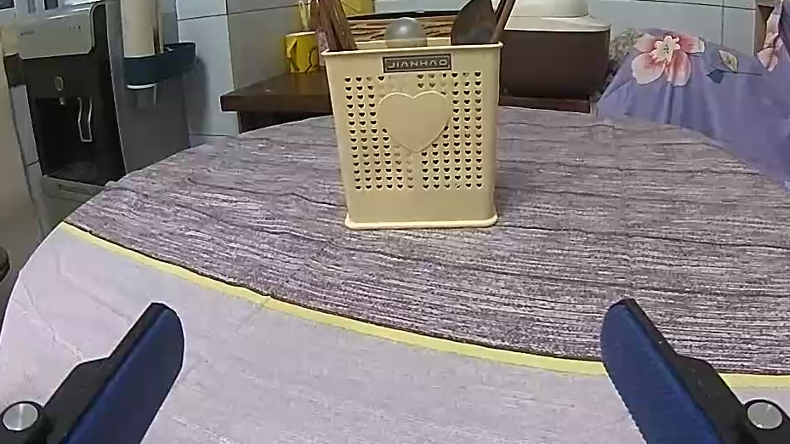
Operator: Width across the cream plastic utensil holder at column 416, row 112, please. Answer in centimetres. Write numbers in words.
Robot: thirteen centimetres
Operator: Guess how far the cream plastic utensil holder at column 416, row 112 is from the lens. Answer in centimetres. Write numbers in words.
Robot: forty-one centimetres
